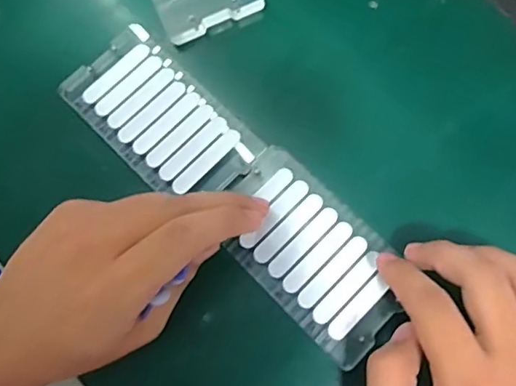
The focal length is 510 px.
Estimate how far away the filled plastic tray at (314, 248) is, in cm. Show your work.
Opposite edges: (236, 182), (382, 328)
True span ≈ 11.9 cm
Span in pixels = sqrt((382 - 236)^2 + (328 - 182)^2) = 206 px
Depth = focal length * true span / span in pixels = 510 * 11.9 / 206 = 29.5 cm
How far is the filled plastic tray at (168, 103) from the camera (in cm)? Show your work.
Opposite edges: (96, 58), (231, 187)
True span ≈ 11.6 cm
Span in pixels = sqrt((231 - 96)^2 + (187 - 58)^2) = 187 px
Depth = focal length * true span / span in pixels = 510 * 11.6 / 187 = 31.6 cm
